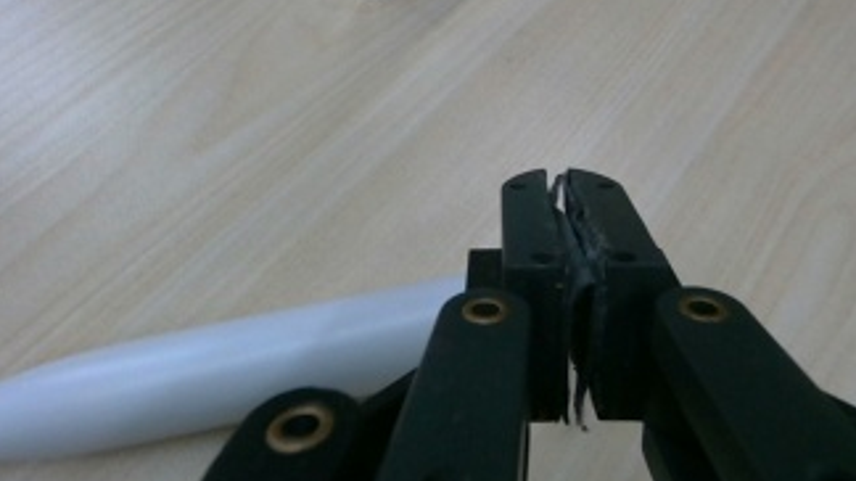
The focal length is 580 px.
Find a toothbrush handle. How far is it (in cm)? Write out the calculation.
Pixel: (202, 371)
Edge pixels: (199, 329), (220, 427)
Span in pixels = sqrt((220 - 199)^2 + (427 - 329)^2) = 100 px
Physical span ≈ 2.5 cm
Depth = focal length * physical span / span in pixels = 580 * 2.5 / 100 = 14.5 cm
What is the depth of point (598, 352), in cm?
7.8
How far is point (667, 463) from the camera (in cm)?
7.0
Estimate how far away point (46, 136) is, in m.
0.192
